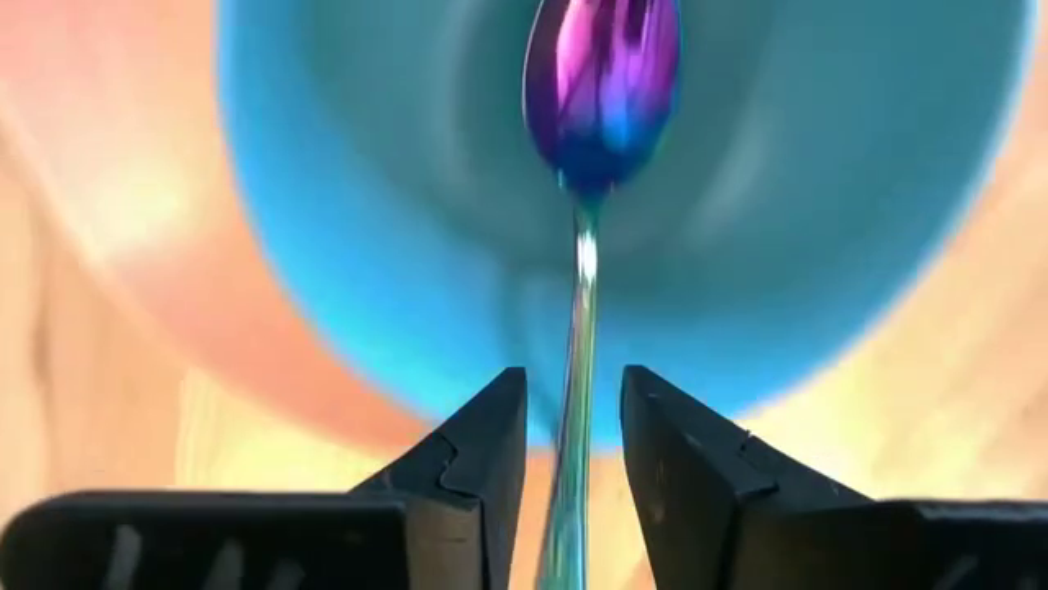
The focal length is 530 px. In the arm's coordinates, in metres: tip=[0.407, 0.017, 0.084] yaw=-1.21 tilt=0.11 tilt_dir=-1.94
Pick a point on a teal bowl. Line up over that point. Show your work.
Teal bowl: pixel (788, 213)
Spot straight below the gripper: (545, 280)
Offset right in the picture ≈ 0.069 m
Offset up in the picture ≈ 0.023 m
Picture right, in the arm's axes = (cos(yaw), sin(yaw)) = (cos(-1.21), sin(-1.21)) = (0.353, -0.936)
Picture up, in the arm's axes = (-sin(yaw), cos(yaw)) = (0.936, 0.353)
Move = offset right * picture right + offset up * picture up = 0.069 * (0.353, -0.936) + 0.023 * (0.936, 0.353) = (0.046, -0.056) m
Goal = tip + move = (0.407, 0.017) + (0.046, -0.056) = (0.453, -0.039) m
Distance to move = sqrt(0.046^2 + (-0.056)^2) = 0.072 m
Lined up already (within 0.02 m)? 0.072 >= 0.02, so no
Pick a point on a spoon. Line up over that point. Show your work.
Spoon: pixel (606, 41)
Spot straight below the gripper: (545, 280)
Offset right in the picture ≈ 0.011 m
Offset up in the picture ≈ 0.067 m
Picture right, in the arm's axes = (cos(yaw), sin(yaw)) = (cos(-1.21), sin(-1.21)) = (0.353, -0.936)
Picture up, in the arm's axes = (-sin(yaw), cos(yaw)) = (0.936, 0.353)
Move = offset right * picture right + offset up * picture up = 0.011 * (0.353, -0.936) + 0.067 * (0.936, 0.353) = (0.067, 0.013) m
Goal = tip + move = (0.407, 0.017) + (0.067, 0.013) = (0.474, 0.030) m
Distance to move = sqrt(0.067^2 + 0.013^2) = 0.068 m
Lined up already (within 0.02 m)? 0.068 >= 0.02, so no
